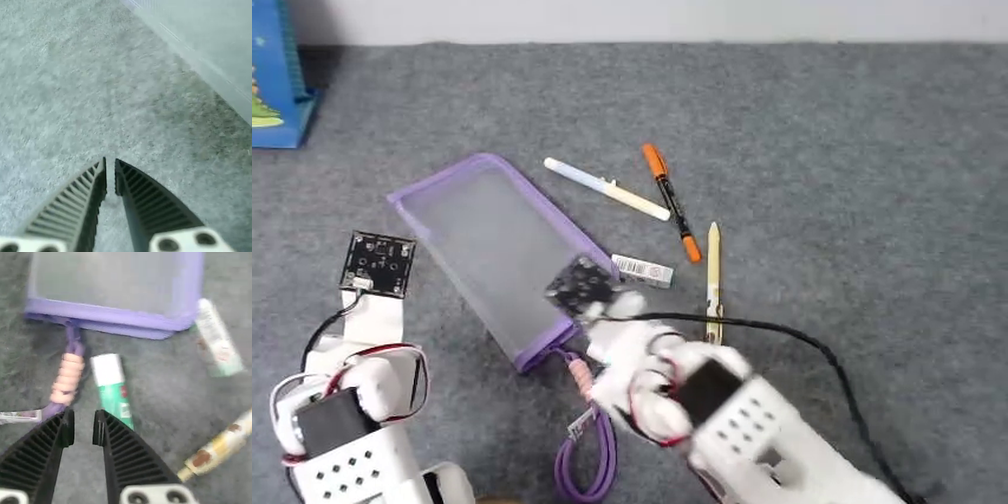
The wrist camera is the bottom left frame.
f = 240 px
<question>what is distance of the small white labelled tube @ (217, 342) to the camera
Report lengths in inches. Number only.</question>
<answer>6.9</answer>
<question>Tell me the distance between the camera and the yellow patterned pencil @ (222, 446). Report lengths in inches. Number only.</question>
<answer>7.1</answer>
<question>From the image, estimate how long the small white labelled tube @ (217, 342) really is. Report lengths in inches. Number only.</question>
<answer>2.1</answer>
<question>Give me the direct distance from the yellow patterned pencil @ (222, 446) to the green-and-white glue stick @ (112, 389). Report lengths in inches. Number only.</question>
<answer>3.8</answer>
